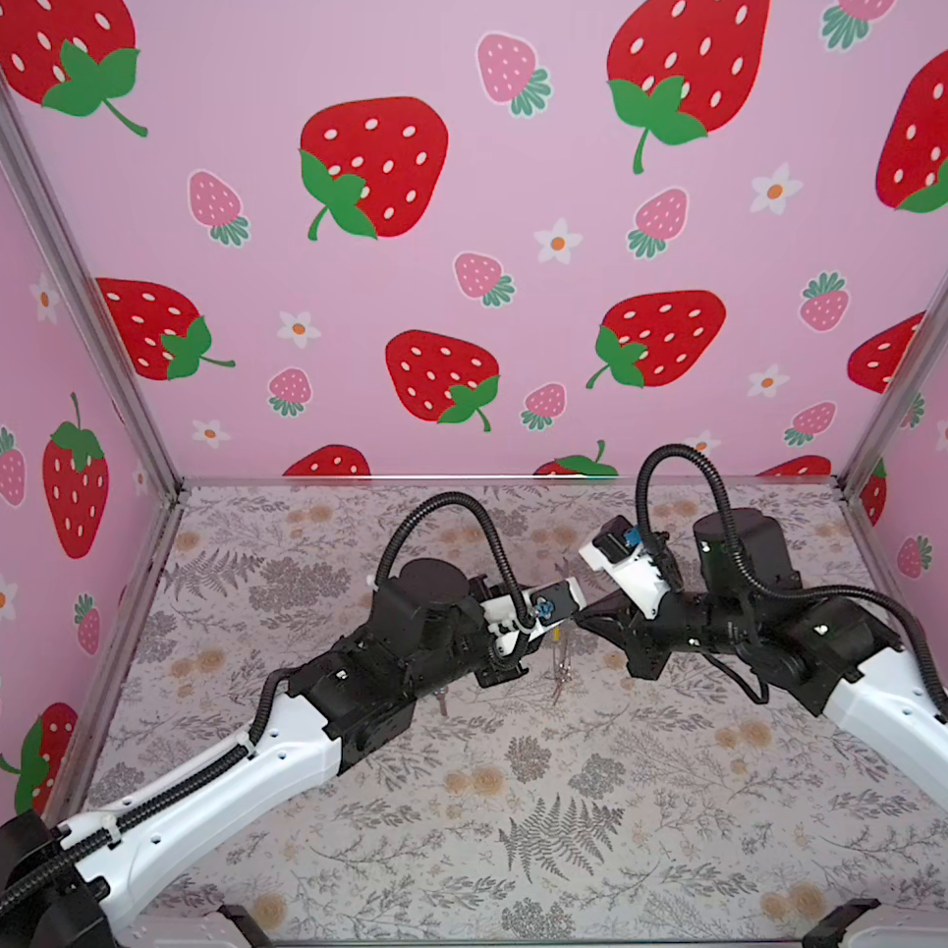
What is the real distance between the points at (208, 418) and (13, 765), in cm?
58.4
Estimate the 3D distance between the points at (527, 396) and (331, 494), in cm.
37.1
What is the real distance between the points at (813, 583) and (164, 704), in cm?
97.4
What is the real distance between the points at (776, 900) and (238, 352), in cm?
102.8
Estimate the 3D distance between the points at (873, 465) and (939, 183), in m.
0.47
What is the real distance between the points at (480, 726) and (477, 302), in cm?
59.4
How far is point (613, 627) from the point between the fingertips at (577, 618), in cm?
4.0
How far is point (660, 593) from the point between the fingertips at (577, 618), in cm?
11.0
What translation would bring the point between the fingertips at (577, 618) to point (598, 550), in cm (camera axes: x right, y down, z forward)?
0.6, -7.1, -9.6
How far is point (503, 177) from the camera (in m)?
0.89
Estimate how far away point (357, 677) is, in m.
0.57
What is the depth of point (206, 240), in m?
0.95
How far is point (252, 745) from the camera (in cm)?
50.1
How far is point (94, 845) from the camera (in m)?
0.43
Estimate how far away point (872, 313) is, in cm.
103.8
